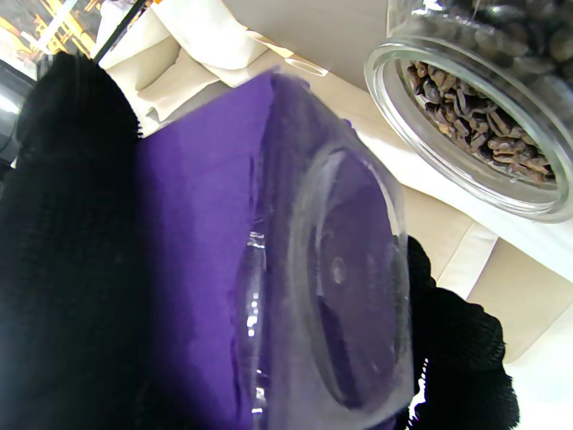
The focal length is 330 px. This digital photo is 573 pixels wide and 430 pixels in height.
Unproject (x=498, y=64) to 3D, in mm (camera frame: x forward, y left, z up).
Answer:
(99, -59, 42)

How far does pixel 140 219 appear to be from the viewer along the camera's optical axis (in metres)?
0.066

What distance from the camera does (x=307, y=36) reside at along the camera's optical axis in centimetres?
64.9

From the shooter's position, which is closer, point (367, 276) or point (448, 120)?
point (367, 276)

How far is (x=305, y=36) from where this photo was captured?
2.160 ft

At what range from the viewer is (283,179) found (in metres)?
0.062

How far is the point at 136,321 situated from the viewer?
5.9 cm

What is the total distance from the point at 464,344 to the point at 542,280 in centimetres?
34.1

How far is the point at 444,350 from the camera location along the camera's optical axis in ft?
0.340

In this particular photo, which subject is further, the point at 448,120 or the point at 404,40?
the point at 448,120

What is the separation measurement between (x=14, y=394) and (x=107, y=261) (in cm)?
2.5

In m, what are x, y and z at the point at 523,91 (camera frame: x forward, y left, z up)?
(0.096, -0.065, 0.034)

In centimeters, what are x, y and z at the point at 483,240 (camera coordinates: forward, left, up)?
(40.4, -23.1, -3.1)

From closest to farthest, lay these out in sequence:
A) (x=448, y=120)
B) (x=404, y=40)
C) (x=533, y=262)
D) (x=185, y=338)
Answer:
(x=185, y=338), (x=404, y=40), (x=448, y=120), (x=533, y=262)

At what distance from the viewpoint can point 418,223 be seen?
1.428ft

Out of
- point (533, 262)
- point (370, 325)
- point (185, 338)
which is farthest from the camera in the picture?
point (533, 262)

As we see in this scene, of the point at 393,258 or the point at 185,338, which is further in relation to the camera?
the point at 393,258

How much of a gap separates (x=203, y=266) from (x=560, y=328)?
0.414m

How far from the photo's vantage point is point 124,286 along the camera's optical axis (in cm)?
5.9

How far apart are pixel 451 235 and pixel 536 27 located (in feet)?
1.179

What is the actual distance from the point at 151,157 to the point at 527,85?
102 millimetres

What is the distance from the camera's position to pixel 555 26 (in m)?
0.090
